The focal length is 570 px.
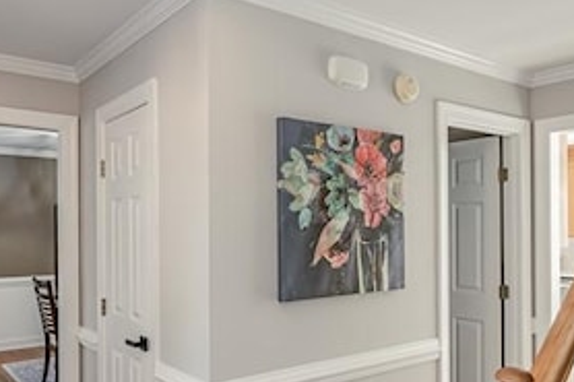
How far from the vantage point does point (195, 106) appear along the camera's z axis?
7.49ft

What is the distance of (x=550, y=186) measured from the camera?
3660 mm

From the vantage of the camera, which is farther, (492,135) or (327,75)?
(492,135)

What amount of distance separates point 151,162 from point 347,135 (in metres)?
0.89

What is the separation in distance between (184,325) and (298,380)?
0.53m

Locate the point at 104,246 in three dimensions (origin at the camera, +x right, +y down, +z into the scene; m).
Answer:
(-1.00, 0.31, 3.12)

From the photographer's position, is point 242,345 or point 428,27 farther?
point 428,27

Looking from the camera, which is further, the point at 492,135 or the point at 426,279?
the point at 492,135

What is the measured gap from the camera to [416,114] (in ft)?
9.87

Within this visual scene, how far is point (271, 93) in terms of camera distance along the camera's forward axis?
7.85 feet

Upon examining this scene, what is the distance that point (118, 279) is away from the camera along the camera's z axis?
9.67 feet

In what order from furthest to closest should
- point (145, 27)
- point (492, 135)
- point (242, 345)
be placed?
1. point (492, 135)
2. point (145, 27)
3. point (242, 345)

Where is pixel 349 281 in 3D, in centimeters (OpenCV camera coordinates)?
(28, 42, 256)

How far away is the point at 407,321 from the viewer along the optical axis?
113 inches

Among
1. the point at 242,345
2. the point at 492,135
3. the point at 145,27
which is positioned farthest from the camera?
the point at 492,135

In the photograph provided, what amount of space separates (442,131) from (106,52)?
1829 mm

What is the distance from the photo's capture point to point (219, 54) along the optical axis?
2246 millimetres

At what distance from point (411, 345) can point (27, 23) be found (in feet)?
7.98

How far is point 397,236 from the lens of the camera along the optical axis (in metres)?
2.81

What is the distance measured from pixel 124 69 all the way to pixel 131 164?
48 cm

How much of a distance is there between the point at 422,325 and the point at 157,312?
1.37 metres

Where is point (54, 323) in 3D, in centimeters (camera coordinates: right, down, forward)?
(-222, 128, 539)

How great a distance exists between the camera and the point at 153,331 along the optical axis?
99.2 inches
